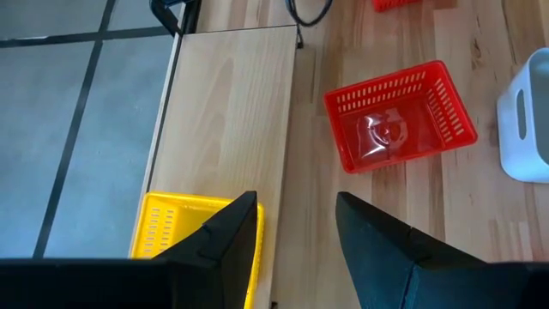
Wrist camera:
> Placing a thin print of this photo face down on a lightbox and looking down through the paper, which side would the white basket at [523, 103] appear on: left or right?
Left
> If I poke the yellow basket at [174, 215] on its left side, will it slide toward the centre of the photo?
Yes
